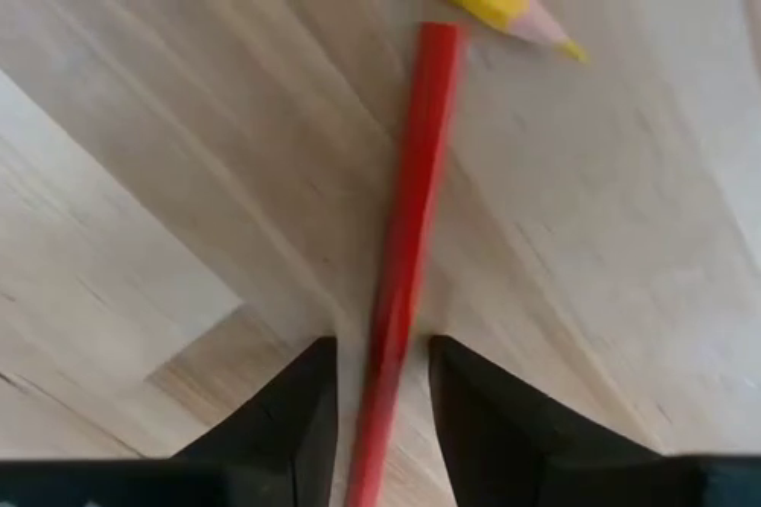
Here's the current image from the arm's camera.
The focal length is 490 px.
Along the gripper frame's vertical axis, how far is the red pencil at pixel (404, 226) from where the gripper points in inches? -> 1.2 up
